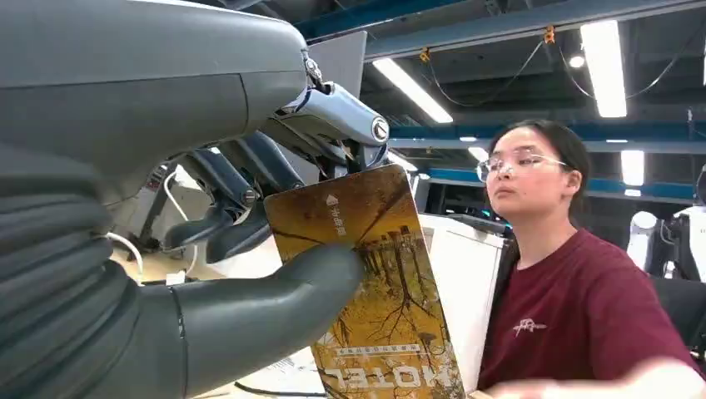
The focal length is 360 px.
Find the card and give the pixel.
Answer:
[371,283]

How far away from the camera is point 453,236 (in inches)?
17.97
